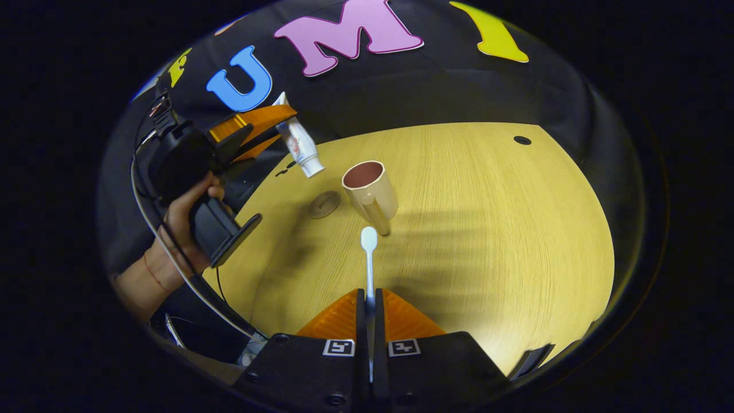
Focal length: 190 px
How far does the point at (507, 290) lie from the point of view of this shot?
About 174 mm.
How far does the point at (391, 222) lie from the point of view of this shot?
About 331 mm.
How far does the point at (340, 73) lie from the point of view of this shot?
About 377 mm.
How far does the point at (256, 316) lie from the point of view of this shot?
About 287 mm.
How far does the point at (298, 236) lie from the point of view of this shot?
About 406 mm.
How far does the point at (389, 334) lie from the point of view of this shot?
About 78 mm.
